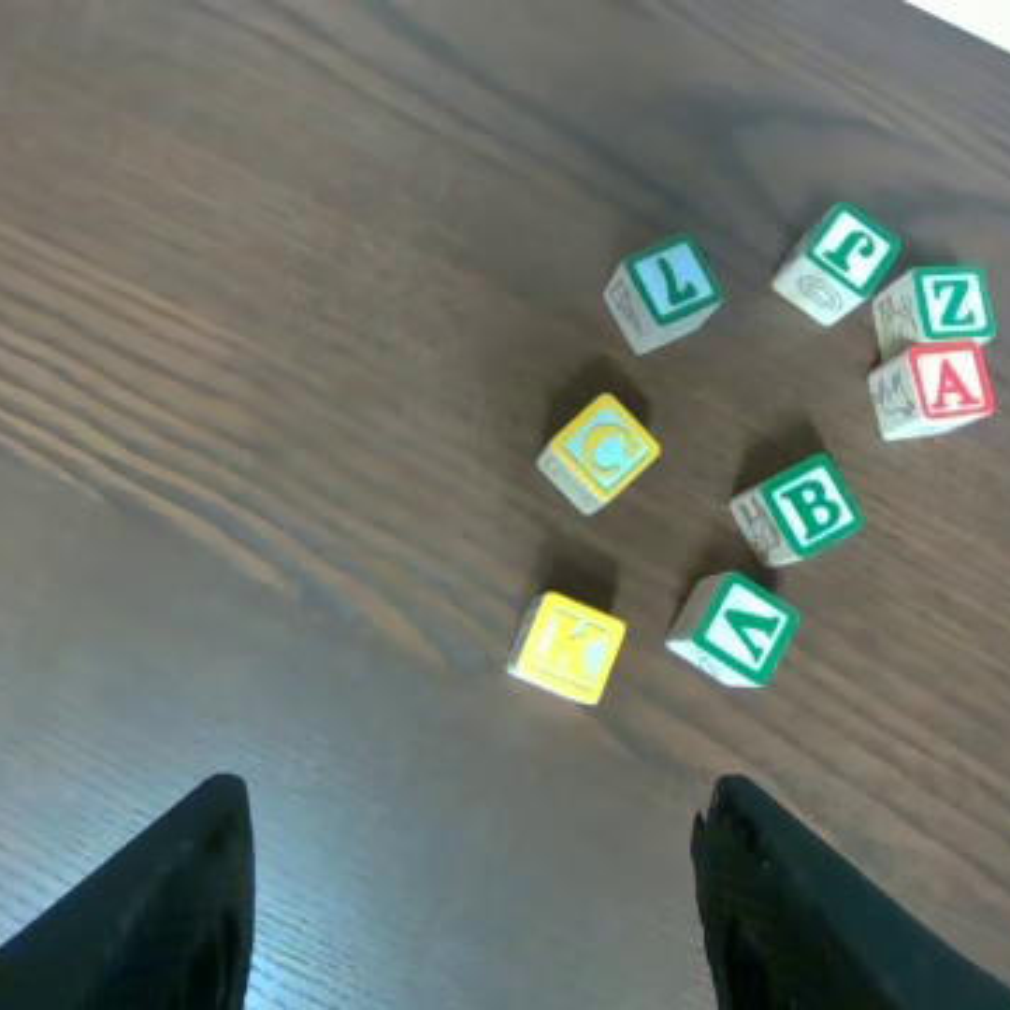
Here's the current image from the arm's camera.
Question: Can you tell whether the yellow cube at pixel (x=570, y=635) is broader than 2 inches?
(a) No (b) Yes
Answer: (a) No

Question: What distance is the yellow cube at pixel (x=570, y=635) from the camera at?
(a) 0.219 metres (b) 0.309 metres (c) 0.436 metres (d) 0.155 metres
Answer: (b) 0.309 metres

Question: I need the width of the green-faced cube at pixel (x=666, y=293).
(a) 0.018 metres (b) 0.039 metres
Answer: (b) 0.039 metres

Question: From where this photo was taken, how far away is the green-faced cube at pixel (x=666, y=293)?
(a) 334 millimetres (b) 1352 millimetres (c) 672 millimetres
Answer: (a) 334 millimetres

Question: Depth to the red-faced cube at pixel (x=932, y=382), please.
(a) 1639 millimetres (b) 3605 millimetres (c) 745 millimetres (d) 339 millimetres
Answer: (d) 339 millimetres

